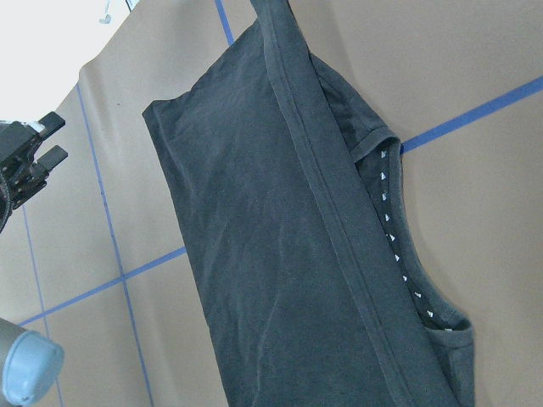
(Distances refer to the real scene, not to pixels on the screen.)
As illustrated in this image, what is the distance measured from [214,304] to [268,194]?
0.605 feet

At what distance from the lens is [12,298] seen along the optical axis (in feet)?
3.58

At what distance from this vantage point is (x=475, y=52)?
321 millimetres

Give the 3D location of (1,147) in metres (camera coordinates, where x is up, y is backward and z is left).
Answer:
(0.060, -0.431, 0.299)

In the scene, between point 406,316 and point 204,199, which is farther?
point 204,199

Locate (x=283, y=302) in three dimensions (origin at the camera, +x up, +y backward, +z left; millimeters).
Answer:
(-119, -467, -13)

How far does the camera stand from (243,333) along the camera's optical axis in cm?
51.3

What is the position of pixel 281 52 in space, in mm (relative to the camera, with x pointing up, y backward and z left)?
(170, -446, -10)

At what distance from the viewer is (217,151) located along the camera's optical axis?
0.52 m

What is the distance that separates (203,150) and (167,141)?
0.251 ft

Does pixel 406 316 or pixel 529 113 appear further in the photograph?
pixel 406 316

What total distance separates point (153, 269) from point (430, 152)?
1.562ft

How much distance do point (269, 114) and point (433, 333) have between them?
0.962ft

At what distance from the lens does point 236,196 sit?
1.661ft

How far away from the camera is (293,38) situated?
43.6cm

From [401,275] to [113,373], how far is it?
628mm

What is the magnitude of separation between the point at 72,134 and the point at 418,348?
2.473 ft

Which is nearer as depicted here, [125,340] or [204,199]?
[204,199]

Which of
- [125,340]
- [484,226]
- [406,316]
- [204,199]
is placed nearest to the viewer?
[484,226]

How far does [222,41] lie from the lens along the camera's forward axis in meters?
0.52

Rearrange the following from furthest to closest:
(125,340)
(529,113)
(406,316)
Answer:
(125,340) > (406,316) > (529,113)

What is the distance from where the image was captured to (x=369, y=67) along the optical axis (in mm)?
385

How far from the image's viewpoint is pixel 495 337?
0.33m
